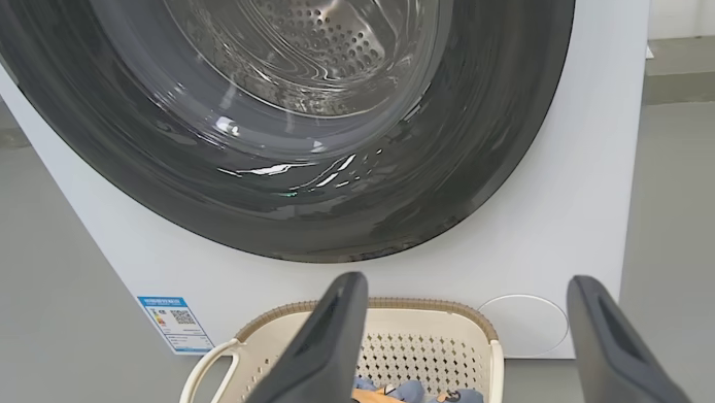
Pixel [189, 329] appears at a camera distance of 67.6 centimeters.
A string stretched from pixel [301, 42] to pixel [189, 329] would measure 39.2 centimeters.
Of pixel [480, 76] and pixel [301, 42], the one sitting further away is pixel [301, 42].
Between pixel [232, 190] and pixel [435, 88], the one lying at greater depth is pixel [232, 190].
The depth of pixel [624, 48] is 35.4 centimeters.
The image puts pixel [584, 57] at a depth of 36.6 centimeters.
